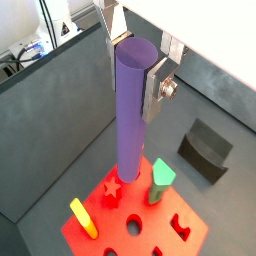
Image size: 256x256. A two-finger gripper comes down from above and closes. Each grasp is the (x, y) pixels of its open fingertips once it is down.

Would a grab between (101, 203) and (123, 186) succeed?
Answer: Yes

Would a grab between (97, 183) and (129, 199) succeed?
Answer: Yes

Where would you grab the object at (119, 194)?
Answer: [[101, 197], [125, 190]]

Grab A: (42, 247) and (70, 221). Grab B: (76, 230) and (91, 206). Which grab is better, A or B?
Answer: B

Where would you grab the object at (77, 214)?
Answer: [[75, 228], [92, 207]]

